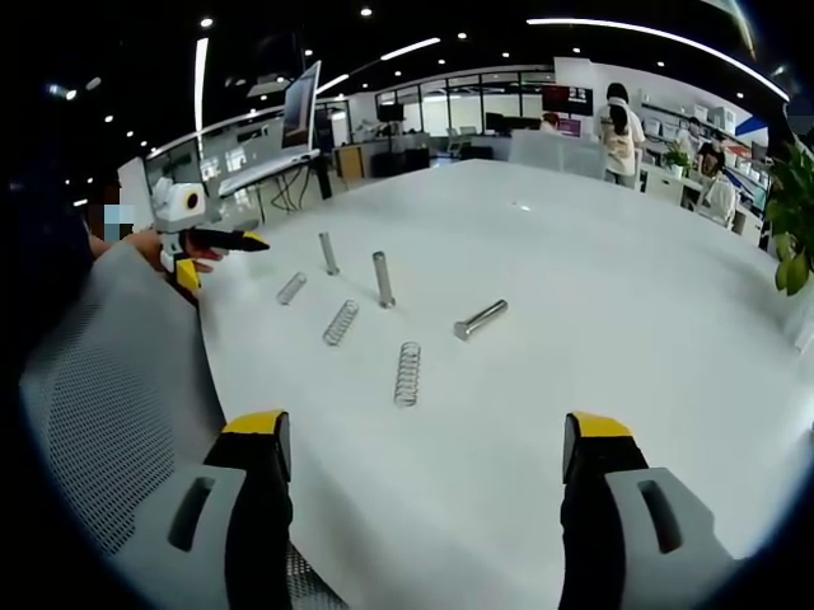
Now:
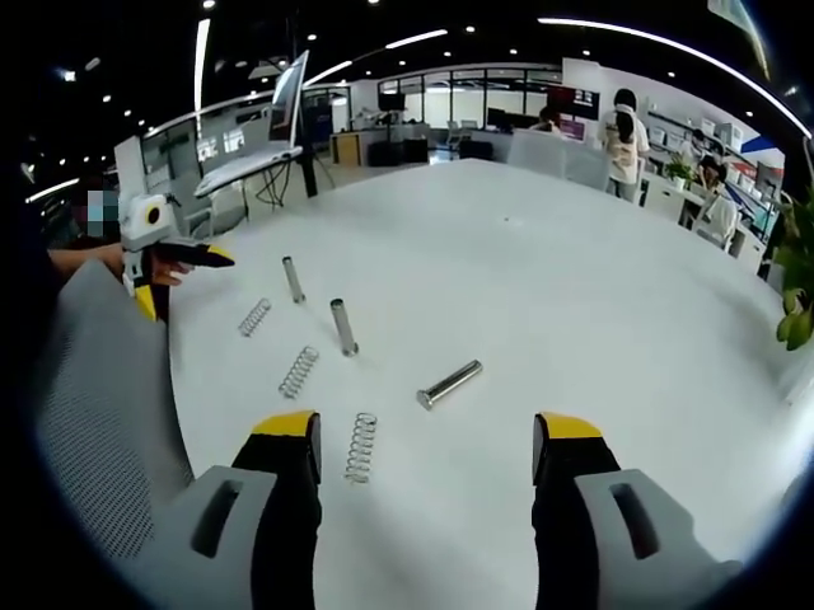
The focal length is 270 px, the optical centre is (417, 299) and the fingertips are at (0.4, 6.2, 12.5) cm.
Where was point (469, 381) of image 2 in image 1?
[498, 316]
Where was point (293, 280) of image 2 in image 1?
[328, 253]
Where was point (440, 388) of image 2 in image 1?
[474, 320]
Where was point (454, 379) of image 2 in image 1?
[485, 314]
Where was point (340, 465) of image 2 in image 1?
[389, 392]
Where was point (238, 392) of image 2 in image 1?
[280, 347]
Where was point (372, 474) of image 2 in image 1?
[419, 396]
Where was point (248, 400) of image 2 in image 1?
[291, 353]
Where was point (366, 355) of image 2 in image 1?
[403, 306]
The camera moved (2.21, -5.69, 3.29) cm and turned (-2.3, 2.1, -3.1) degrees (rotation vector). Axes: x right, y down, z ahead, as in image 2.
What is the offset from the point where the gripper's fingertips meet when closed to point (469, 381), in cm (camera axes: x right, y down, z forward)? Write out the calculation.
In image 1: (498, 316)
Lens distortion: small
Without the rotation = (498, 316) rotated by (2.3, -2.1, 3.1) degrees = (486, 309)
Disparity in y = 309 - 381 = -72 px
Pixels from centre = 309 - 299 = 10 px
Depth = (focal length * move down - pixels from centre * move ahead) / disparity = (270 * (-5.69) - 10 * 3.29) / (-72) = (-1536.3 - 32.9) / (-72) = -1569.2 / (-72) = 21.8 cm
Right of the camera ≈ 4.4 cm
Down from the camera ≈ 7.0 cm
Offset = (right, down, depth) - fingertips = (4.4, 7.0, 21.8) - (0.4, 6.2, 12.5) = (4.0, 0.8, 9.3) cm
Is that point where the fingertips would close? no
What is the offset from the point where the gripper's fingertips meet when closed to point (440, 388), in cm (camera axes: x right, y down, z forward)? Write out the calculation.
In image 1: (474, 320)
Lens distortion: small
Without the rotation = (474, 320) rotated by (2.3, -2.1, 3.1) degrees = (463, 312)
Disparity in y = 312 - 388 = -76 px
Pixels from centre = 312 - 299 = 13 px
Depth = (focal length * move down - pixels from centre * move ahead) / disparity = (270 * (-5.69) - 13 * 3.29) / (-76) = (-1536.3 - 42.77) / (-76) = -1579.07 / (-76) = 20.8 cm
Right of the camera ≈ 1.8 cm
Down from the camera ≈ 7.1 cm
Offset = (right, down, depth) - fingertips = (1.8, 7.1, 20.8) - (0.4, 6.2, 12.5) = (1.4, 0.9, 8.3) cm
Is that point where the fingertips would close? no
